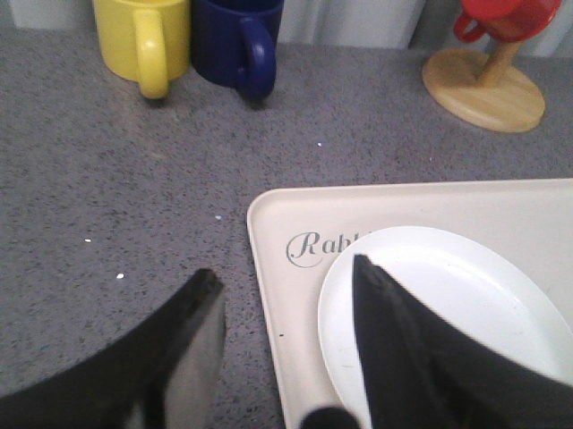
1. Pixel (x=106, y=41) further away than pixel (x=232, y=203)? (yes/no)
yes
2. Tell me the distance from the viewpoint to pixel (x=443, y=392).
roughly 7.0 cm
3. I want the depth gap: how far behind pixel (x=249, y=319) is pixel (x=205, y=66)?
roughly 15.7 cm
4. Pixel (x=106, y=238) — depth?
roughly 31.8 cm
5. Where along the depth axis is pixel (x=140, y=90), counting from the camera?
roughly 43.2 cm
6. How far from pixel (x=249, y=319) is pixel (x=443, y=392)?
roughly 23.8 cm
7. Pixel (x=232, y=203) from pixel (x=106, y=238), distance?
roughly 9.8 cm
